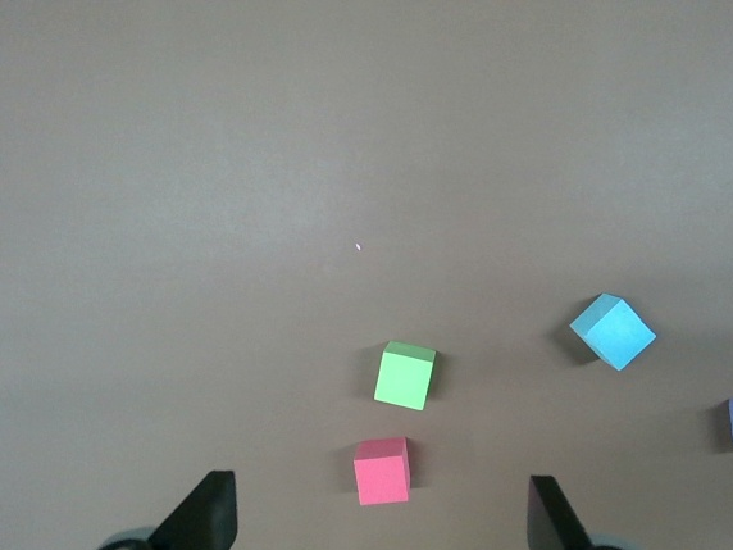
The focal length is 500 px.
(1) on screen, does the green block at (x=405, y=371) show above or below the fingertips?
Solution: In the image, the green block at (x=405, y=371) is above the fingertips.
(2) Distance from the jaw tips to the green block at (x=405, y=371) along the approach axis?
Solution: About 41.4 centimetres along the axis.
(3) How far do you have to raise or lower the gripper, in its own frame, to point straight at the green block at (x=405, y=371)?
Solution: Move 4.2 centimetres down.
